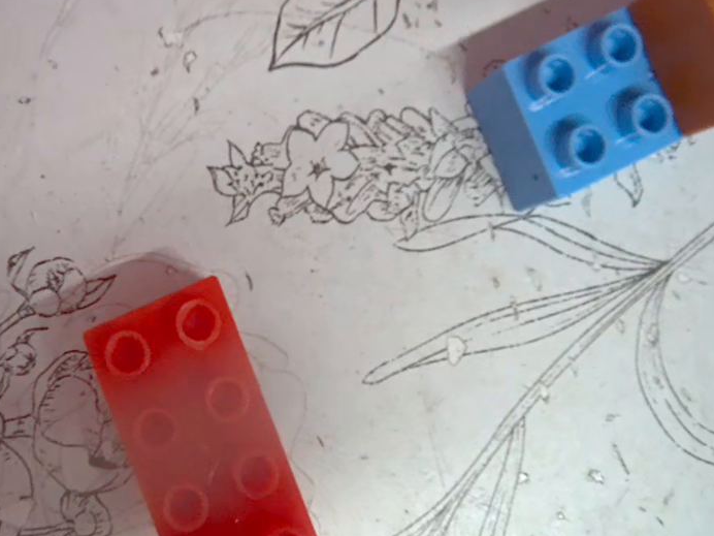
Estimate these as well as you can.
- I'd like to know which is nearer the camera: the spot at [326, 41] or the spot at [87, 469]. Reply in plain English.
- Checking the spot at [326, 41] against the spot at [87, 469], the one with less depth is the spot at [87, 469].
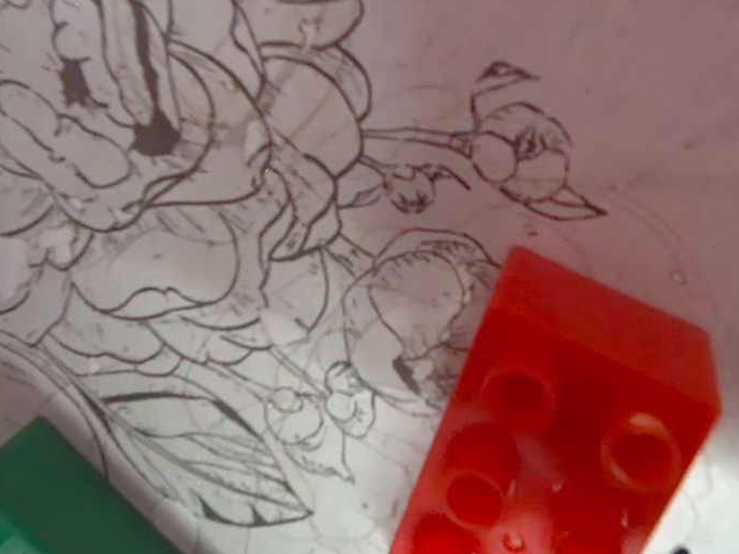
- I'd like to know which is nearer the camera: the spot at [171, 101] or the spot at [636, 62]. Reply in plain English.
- Checking the spot at [171, 101] against the spot at [636, 62], the one with less depth is the spot at [636, 62].
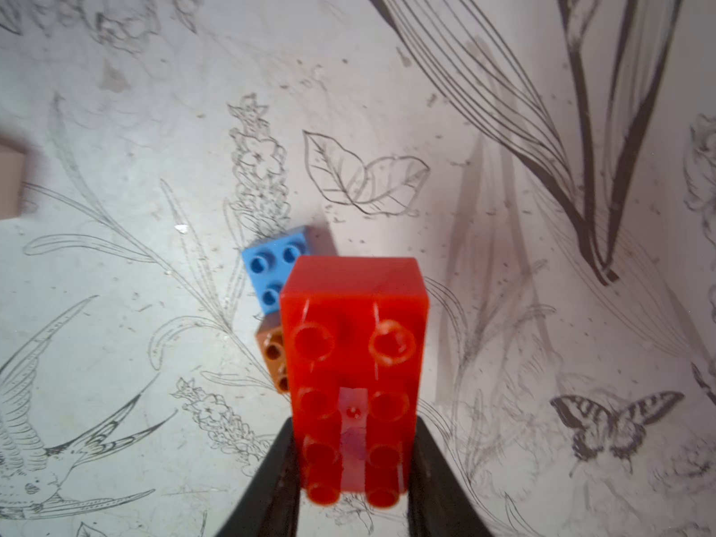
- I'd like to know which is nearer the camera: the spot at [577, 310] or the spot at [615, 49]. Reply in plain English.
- Checking the spot at [577, 310] against the spot at [615, 49], the one with less depth is the spot at [615, 49].
